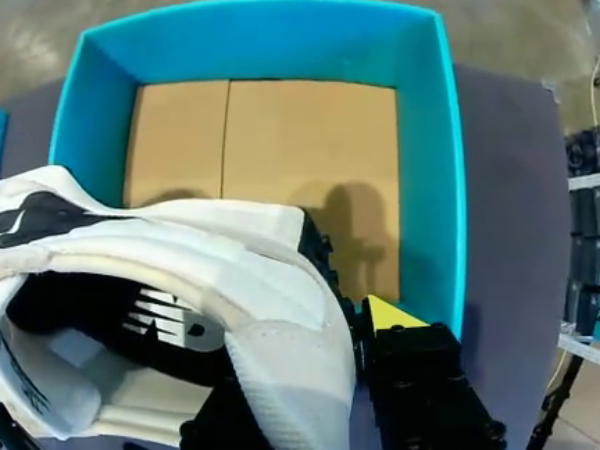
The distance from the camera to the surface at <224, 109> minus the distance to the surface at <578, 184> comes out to -52.4 cm.
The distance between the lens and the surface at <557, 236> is 33.1 cm.
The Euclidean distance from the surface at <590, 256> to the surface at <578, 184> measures 34.1 cm.
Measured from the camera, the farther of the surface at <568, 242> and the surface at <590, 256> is the surface at <590, 256>.
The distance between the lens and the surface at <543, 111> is 32.7 cm.
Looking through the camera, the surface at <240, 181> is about 33.6 cm away.
